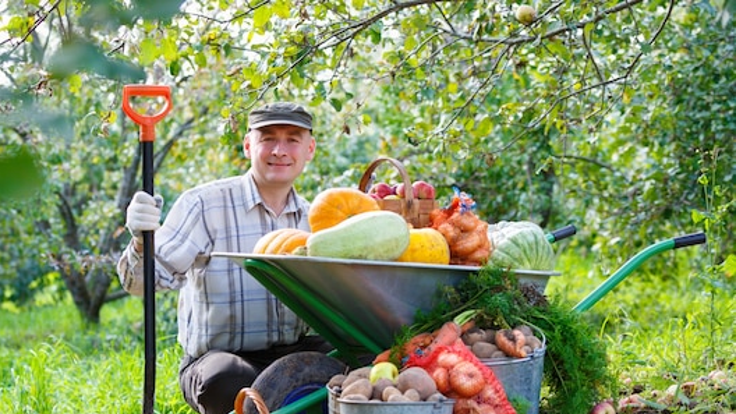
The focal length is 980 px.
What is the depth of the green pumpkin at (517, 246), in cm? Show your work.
Edge pixels: (488, 260), (555, 260)
Actual size ≈ 24.1 cm
Size in pixels = 555 - 488 = 67 px
Distance = focal length × actual size / size in pixels = 980 × 24.1 / 67 = 352.5 cm
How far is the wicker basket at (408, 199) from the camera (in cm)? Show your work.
Edge pixels: (365, 169), (429, 224)
Actual size ≈ 31.3 cm
Size in pixels = √((429 - 365)² + (224 - 169)²) = 84 px
Distance = focal length × actual size / size in pixels = 980 × 31.3 / 84 = 365.2 cm
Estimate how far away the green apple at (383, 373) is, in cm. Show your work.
Edge pixels: (369, 373), (399, 373)
Actual size ≈ 9.2 cm
Size in pixels = 399 - 369 = 30 px
Distance = focal length × actual size / size in pixels = 980 × 9.2 / 30 = 300.5 cm
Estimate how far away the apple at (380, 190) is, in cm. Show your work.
Edge pixels: (369, 194), (392, 187)
Actual size ≈ 9.6 cm
Size in pixels = √((392 - 369)² + (194 - 187)²) = 24 px
Distance = focal length × actual size / size in pixels = 980 × 9.6 / 24 = 392.0 cm
